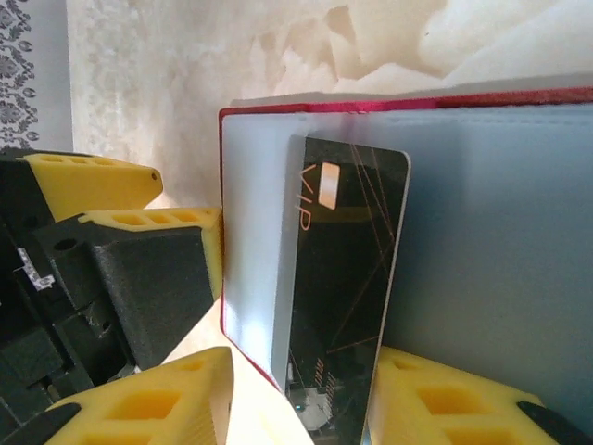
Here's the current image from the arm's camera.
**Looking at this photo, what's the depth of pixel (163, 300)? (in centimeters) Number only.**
13

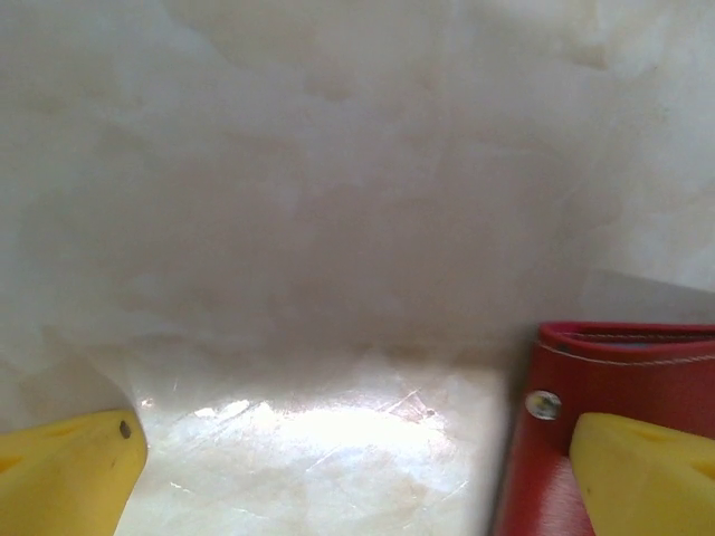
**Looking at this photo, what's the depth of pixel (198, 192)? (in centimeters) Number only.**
8

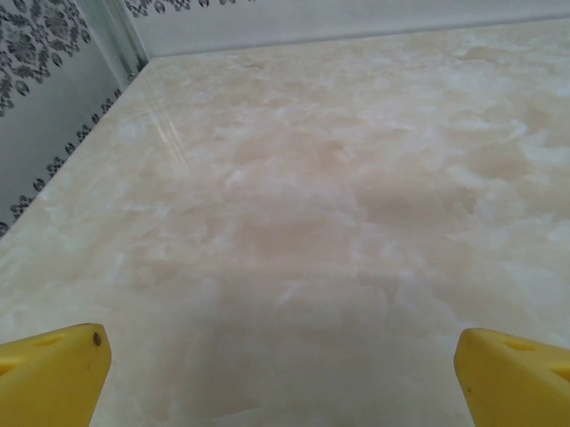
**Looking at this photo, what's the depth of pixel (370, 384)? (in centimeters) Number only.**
15

